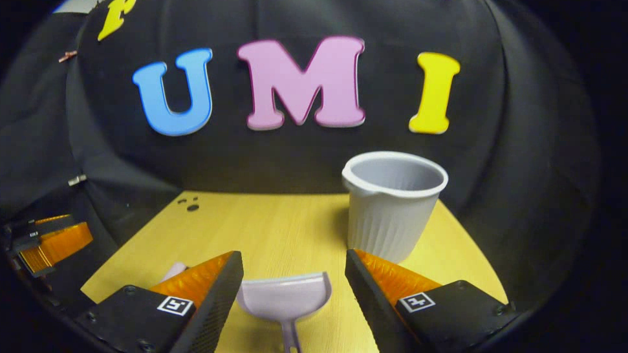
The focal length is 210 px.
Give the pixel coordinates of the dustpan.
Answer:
(285, 299)

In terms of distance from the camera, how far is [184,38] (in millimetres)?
425

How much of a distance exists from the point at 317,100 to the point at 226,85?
0.295 meters

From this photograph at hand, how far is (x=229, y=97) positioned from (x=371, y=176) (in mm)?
501

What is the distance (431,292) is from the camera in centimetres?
7.7

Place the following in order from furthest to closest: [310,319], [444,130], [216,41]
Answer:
[444,130], [216,41], [310,319]

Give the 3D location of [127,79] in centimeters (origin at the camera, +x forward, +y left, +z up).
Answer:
(43.6, 67.3, 40.2)

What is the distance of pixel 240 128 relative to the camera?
24.69 inches

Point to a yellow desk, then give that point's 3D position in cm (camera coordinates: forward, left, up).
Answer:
(277, 233), at (59.1, 10.5, -19.3)

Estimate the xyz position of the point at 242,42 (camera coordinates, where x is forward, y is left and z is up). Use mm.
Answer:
(468, 203, 456)

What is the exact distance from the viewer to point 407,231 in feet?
1.251

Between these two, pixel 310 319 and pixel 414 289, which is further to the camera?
pixel 310 319

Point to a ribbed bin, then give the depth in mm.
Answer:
(392, 205), 354 mm

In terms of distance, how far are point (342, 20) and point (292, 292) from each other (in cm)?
82.1

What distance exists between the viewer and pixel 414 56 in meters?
0.498

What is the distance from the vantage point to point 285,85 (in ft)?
1.821

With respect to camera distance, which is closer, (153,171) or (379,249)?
(379,249)

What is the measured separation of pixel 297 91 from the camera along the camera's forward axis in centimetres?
56.8

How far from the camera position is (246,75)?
21.04 inches

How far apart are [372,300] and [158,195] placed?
932mm
